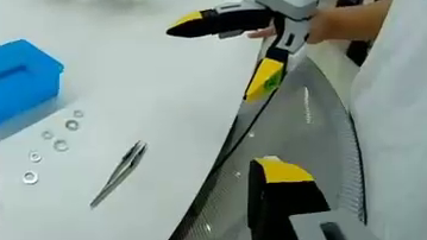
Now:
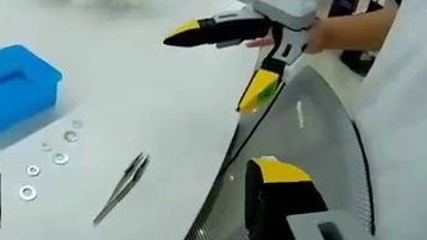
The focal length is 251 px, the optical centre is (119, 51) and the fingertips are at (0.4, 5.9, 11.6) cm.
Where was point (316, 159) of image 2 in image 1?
[312, 148]
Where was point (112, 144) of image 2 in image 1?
[112, 133]
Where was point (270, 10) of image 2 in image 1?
[272, 0]
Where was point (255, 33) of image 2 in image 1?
[257, 24]
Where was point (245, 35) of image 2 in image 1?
[247, 25]
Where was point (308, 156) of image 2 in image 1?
[302, 144]
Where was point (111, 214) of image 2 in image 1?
[108, 198]
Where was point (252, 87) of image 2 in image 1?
[258, 76]
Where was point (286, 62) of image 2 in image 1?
[289, 51]
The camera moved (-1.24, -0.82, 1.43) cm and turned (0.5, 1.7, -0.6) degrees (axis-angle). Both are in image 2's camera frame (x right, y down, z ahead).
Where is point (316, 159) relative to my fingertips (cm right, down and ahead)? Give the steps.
Match in image 1: (312, 148)
Lens distortion: too large to triangulate
Depth by eye: about 20.9 cm
Right of the camera: about 23.5 cm
Down from the camera: about 13.0 cm
From the fingertips = (right, down, depth) - fingertips = (23.5, 13.0, 20.9) - (0.4, 5.9, 11.6) = (23.1, 7.1, 9.3) cm
Between the fingers? no
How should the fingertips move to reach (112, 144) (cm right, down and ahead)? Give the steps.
Match in image 1: (112, 133)
Lens distortion: small
Without the rotation = (112, 133) rotated by (-0.5, -1.7, 0.6) degrees = (104, 135)
Shift in y = 135 - 144 = -9 px, too small to triangulate
Depth by eye: about 32.4 cm
Right of the camera: about -1.0 cm
Down from the camera: about 12.7 cm
From the fingertips = (right, down, depth) - fingertips = (-1.0, 12.7, 32.4) - (0.4, 5.9, 11.6) = (-1.4, 6.8, 20.8) cm
Between the fingers? no
